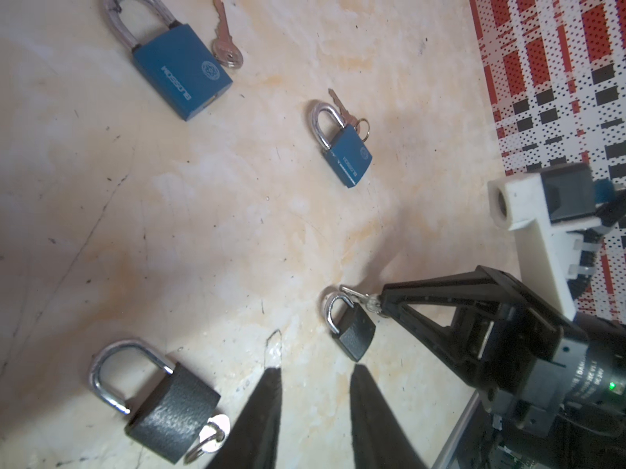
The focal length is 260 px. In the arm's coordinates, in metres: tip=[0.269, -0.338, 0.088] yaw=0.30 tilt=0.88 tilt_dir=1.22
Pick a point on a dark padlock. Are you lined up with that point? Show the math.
Dark padlock: at (355, 329)
Spot straight below the gripper: (234, 346)
Error right in the picture ~ 0.089 m
Error up in the picture ~ 0.002 m
Picture right, in the arm's axes = (cos(yaw), sin(yaw)) = (cos(0.30), sin(0.30)) = (0.955, 0.296)
Picture up, in the arm's axes = (-sin(yaw), cos(yaw)) = (-0.296, 0.955)
Move = error right * picture right + error up * picture up = 0.089 * (0.955, 0.296) + 0.002 * (-0.296, 0.955) = (0.084, 0.028) m
Goal = tip + move = (0.269, -0.338) + (0.084, 0.028) = (0.353, -0.310) m
Distance to move = sqrt(0.084**2 + 0.028**2) = 0.089 m
Lined up (within 0.02 m)? 0.089 >= 0.02, so no
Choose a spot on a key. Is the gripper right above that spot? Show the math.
Key: at (227, 54)
Spot straight below the gripper: (234, 346)
Error right in the picture ~ -0.018 m
Error up in the picture ~ 0.167 m
Picture right, in the arm's axes = (cos(yaw), sin(yaw)) = (cos(0.30), sin(0.30)) = (0.955, 0.296)
Picture up, in the arm's axes = (-sin(yaw), cos(yaw)) = (-0.296, 0.955)
Move = error right * picture right + error up * picture up = -0.018 * (0.955, 0.296) + 0.167 * (-0.296, 0.955) = (-0.067, 0.154) m
Goal = tip + move = (0.269, -0.338) + (-0.067, 0.154) = (0.202, -0.184) m
Distance to move = sqrt((-0.067)**2 + 0.154**2) = 0.168 m
Lined up (within 0.02 m)? 0.168 >= 0.02, so no
